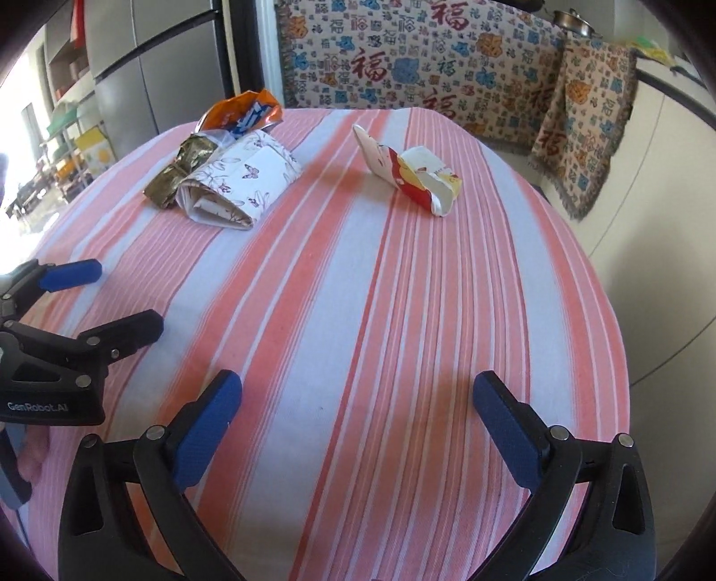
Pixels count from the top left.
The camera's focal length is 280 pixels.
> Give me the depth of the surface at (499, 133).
I'd say 755 millimetres.
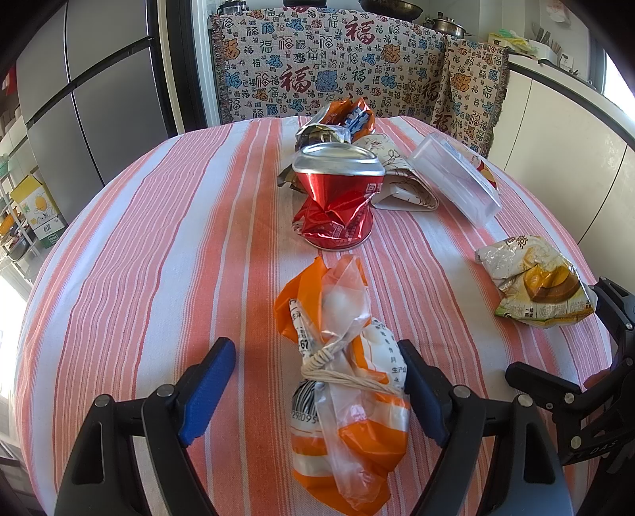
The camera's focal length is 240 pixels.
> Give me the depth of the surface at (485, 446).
I'd say 78 millimetres.
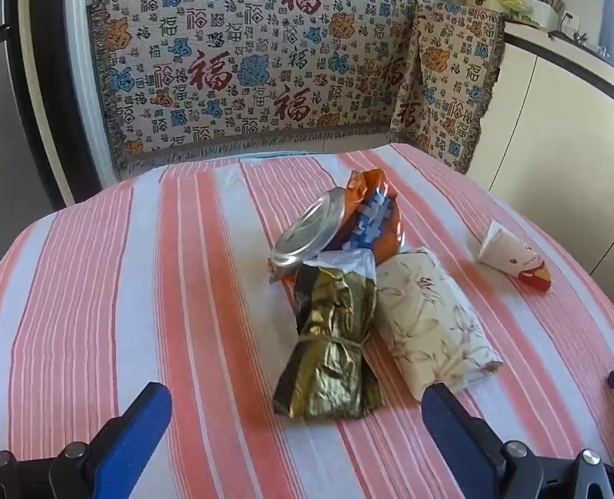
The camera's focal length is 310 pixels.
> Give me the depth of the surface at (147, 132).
I'd say 720 millimetres.
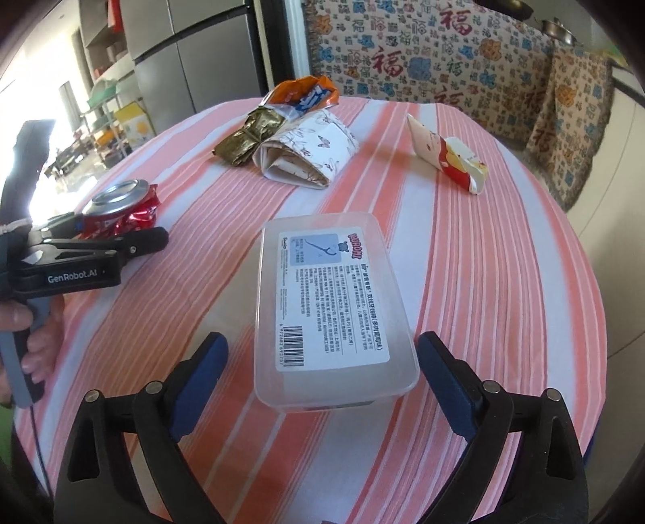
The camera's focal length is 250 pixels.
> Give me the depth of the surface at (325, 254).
I'd say 107 millimetres.
